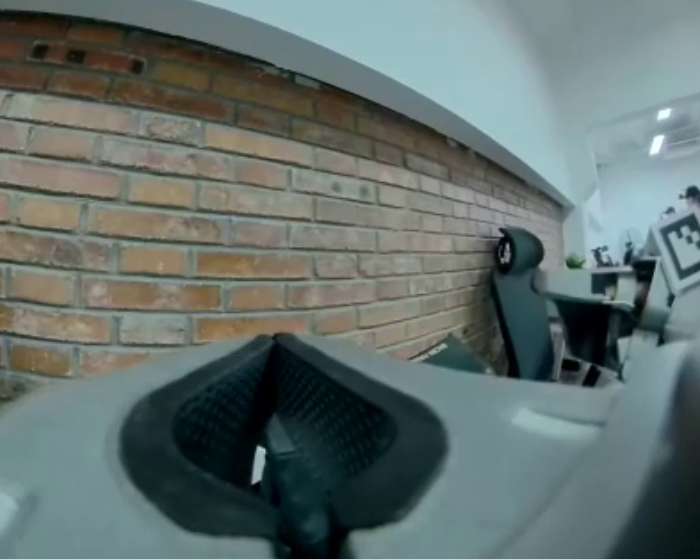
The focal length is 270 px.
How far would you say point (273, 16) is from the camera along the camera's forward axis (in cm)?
29.1

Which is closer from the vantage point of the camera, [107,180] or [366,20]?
[107,180]

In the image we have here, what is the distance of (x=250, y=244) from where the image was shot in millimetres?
458

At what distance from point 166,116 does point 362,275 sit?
0.527 meters

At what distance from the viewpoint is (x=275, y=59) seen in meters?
0.387

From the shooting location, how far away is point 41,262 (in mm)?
238

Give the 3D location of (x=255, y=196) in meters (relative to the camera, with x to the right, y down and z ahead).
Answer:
(-0.170, -0.149, 0.454)

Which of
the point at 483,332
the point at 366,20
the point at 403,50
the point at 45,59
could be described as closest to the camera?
the point at 45,59

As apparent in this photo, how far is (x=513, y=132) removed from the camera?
933 millimetres

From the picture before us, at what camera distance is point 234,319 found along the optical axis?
1.493 ft

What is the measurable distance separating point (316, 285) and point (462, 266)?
590 millimetres

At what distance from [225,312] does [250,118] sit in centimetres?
37.3

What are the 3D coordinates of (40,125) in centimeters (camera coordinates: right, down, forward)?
(-46.9, -21.1, 18.9)

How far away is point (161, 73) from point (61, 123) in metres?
0.200

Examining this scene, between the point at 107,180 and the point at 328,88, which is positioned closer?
the point at 107,180

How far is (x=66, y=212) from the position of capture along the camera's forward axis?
0.825 ft

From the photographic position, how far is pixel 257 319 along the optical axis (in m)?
0.484

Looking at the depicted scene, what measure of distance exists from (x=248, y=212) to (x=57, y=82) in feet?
1.386

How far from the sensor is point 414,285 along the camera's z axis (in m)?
0.769

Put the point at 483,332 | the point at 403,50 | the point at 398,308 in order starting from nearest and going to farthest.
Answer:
the point at 403,50 → the point at 398,308 → the point at 483,332

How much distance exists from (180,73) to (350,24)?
14.14 inches

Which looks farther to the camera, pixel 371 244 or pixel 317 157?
pixel 371 244

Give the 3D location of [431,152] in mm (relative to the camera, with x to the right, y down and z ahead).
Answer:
(277, -387, 804)
